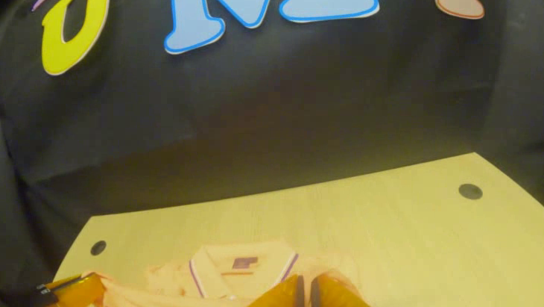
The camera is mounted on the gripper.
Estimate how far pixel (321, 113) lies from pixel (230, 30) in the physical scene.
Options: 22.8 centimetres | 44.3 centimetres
22.8 centimetres
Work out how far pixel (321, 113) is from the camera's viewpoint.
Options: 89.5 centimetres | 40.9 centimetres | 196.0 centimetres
40.9 centimetres
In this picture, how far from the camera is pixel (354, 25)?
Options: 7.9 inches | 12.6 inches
12.6 inches
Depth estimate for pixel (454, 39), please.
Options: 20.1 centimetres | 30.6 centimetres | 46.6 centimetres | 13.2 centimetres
30.6 centimetres
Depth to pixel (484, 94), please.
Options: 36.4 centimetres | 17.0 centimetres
36.4 centimetres
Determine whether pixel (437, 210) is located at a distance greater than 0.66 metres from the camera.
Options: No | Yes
No
